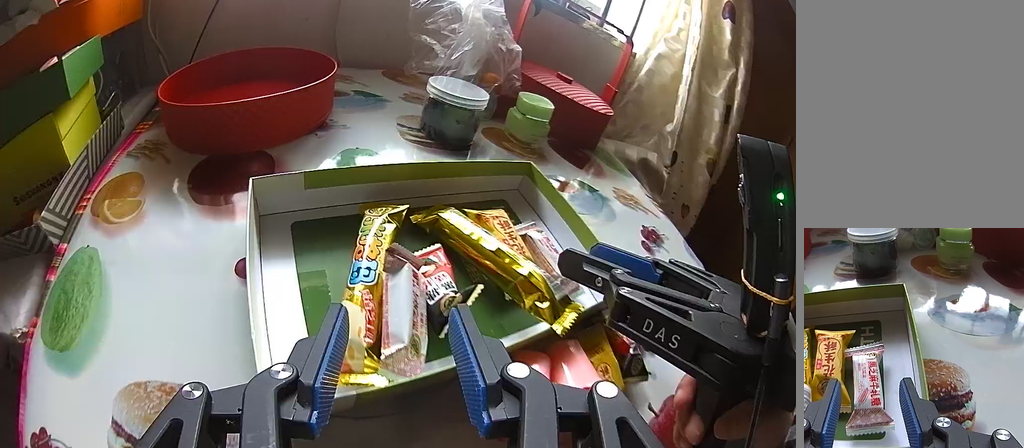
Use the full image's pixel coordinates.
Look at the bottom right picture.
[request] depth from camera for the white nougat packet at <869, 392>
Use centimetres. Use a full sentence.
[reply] Looking through the camera, the white nougat packet at <869, 392> is about 13.6 cm away.
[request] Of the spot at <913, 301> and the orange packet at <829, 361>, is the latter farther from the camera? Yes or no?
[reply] No.
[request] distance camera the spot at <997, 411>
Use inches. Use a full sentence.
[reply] The distance between the lens and the spot at <997, 411> is 5.9 in.
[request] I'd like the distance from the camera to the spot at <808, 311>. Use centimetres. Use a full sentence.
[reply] Relative to the camera, the spot at <808, 311> sits at a depth of 19.4 cm.
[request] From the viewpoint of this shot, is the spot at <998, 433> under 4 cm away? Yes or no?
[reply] No.
